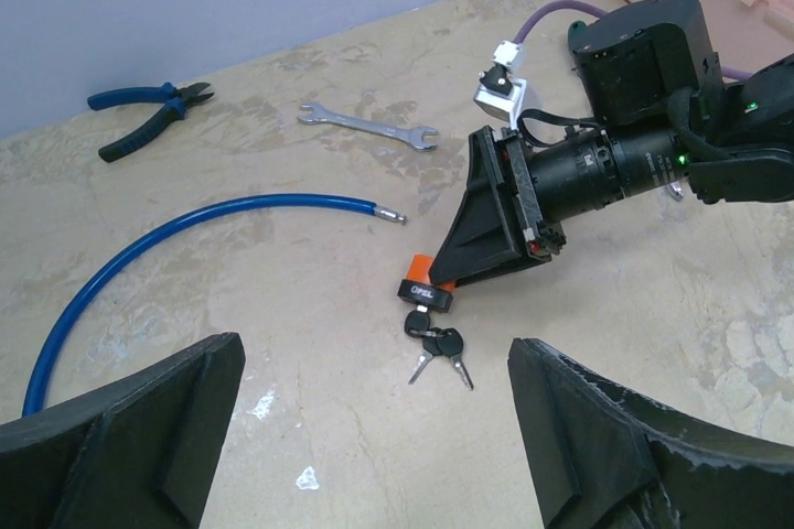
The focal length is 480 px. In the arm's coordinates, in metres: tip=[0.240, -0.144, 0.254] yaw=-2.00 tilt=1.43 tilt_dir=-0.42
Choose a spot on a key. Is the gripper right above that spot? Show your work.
Key: at (449, 344)
Spot straight below the gripper: (407, 481)
Error right in the image ≈ 0.036 m
Error up in the image ≈ 0.103 m
Image right, in the arm's axes = (cos(yaw), sin(yaw)) = (cos(-2.00), sin(-2.00)) = (-0.416, -0.909)
Image up, in the arm's axes = (-sin(yaw), cos(yaw)) = (0.909, -0.416)
Move = error right × image right + error up × image up = 0.036 × (-0.416, -0.909) + 0.103 × (0.909, -0.416) = (0.079, -0.076) m
Goal = tip + move = (0.240, -0.144) + (0.079, -0.076) = (0.319, -0.220) m
Length of the move = √(0.079² + (-0.076)²) = 0.110 m
Lined up (within 0.02 m)? 0.110 ≥ 0.02, so no
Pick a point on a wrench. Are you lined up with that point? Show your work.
Wrench: at (410, 137)
Spot straight below the gripper: (407, 481)
Error right in the image ≈ 0.007 m
Error up in the image ≈ 0.355 m
Image right, in the arm's axes = (cos(yaw), sin(yaw)) = (cos(-2.00), sin(-2.00)) = (-0.416, -0.909)
Image up, in the arm's axes = (-sin(yaw), cos(yaw)) = (0.909, -0.416)
Move = error right × image right + error up × image up = 0.007 × (-0.416, -0.909) + 0.355 × (0.909, -0.416) = (0.320, -0.154) m
Goal = tip + move = (0.240, -0.144) + (0.320, -0.154) = (0.560, -0.298) m
Length of the move = √(0.320² + (-0.154)²) = 0.355 m
Lined up (within 0.02 m)? 0.355 ≥ 0.02, so no
